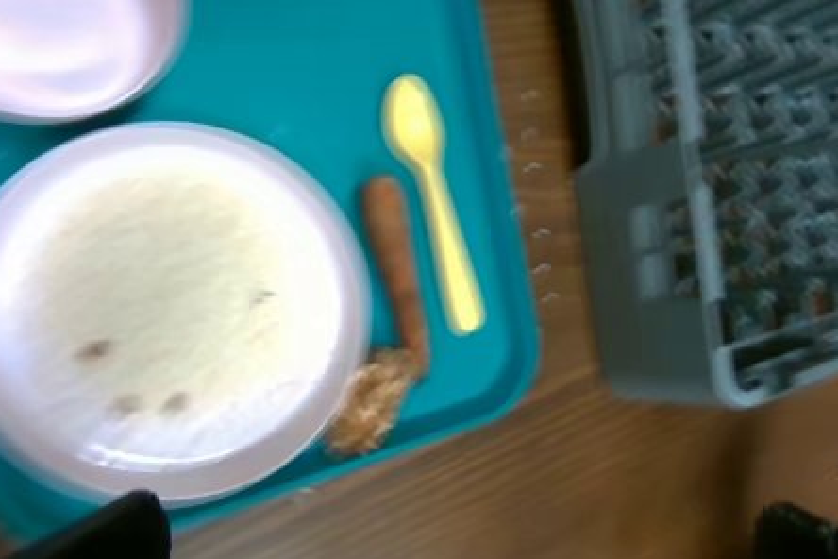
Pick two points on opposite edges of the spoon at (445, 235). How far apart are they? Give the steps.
True size ≈ 15.9 cm
Edge pixels: (398, 77), (473, 329)
Size in the image = √((473 - 398)² + (329 - 77)²) = 263 px
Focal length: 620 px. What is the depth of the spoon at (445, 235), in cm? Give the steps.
Depth = focal length × true size / size in the image = 620 × 15.9 / 263 = 37.5 cm
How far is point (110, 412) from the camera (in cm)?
30.0
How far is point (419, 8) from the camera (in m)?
0.383
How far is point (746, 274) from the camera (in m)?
0.474
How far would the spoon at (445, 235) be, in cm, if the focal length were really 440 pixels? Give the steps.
Depth = focal length × true size / size in the image = 440 × 15.9 / 263 = 26.6 cm
